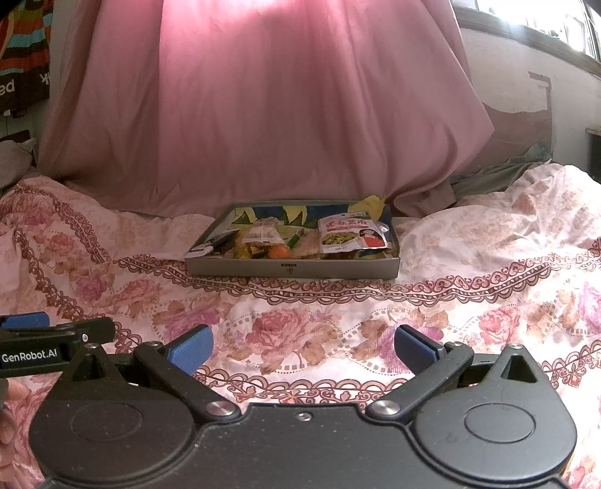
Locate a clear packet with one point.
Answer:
(263, 235)

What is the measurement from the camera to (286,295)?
397mm

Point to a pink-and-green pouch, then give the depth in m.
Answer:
[351,235], 0.416 m

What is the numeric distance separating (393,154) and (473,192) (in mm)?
242

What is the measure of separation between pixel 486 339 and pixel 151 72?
3.383ft

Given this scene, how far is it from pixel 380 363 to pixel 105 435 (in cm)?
27.5

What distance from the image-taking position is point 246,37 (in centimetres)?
54.9

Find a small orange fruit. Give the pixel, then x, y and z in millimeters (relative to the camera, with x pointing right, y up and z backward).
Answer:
(279, 252), at (-37, 11, -419)

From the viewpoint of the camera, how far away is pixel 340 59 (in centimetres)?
45.4

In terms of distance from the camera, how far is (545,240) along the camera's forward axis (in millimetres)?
369

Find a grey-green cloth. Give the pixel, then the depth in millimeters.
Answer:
[500,169], 599 millimeters

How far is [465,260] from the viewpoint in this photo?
1.322 feet

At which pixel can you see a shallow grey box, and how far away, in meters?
(293, 268), 0.416 meters

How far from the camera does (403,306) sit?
1.128 feet

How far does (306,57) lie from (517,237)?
583 millimetres

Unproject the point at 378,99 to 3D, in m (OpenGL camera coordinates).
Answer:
(0.153, 0.328, -0.497)

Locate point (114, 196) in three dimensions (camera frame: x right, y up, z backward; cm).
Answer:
(-65.9, 22.0, -80.0)

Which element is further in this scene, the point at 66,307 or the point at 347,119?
the point at 347,119

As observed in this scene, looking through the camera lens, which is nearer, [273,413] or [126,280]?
[273,413]

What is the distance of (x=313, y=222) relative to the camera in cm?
59.6

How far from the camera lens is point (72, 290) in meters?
0.42

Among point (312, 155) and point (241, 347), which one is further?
point (312, 155)
